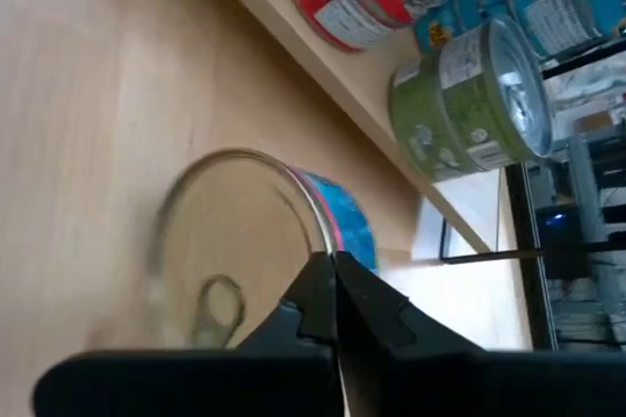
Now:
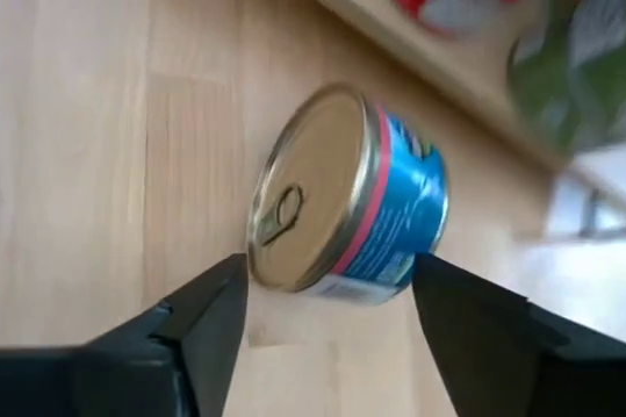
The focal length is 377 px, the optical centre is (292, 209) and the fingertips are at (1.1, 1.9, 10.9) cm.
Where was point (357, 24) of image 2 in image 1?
[261, 15]
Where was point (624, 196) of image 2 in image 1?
[462, 223]
